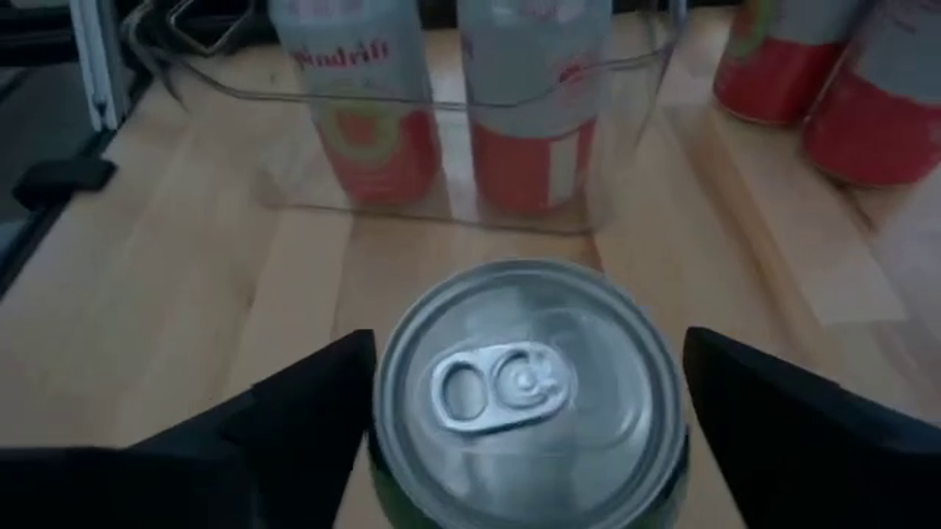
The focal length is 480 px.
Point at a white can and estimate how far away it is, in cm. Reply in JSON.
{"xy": [350, 38], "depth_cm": 20.1}
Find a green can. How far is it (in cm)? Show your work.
Pixel: (527, 435)
Endpoints: (375, 394), (681, 394)
Size in the image = 681 - 375 = 306 px
Actual size ~ 5.7 cm
Distance from the camera = focal length * actual size / size in the image = 480 * 5.7 / 306 = 8.9 cm
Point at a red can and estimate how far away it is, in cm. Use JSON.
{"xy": [874, 127], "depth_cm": 23.9}
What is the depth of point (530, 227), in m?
0.271
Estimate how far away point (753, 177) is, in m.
0.282
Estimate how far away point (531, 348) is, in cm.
9.2
